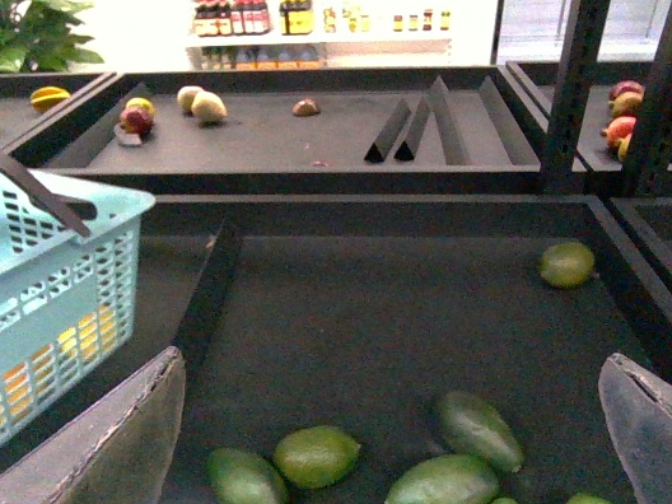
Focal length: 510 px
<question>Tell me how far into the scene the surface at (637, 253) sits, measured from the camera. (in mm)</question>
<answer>699 mm</answer>
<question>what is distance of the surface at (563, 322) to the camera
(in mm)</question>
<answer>690 mm</answer>
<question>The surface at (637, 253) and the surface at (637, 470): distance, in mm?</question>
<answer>717 mm</answer>
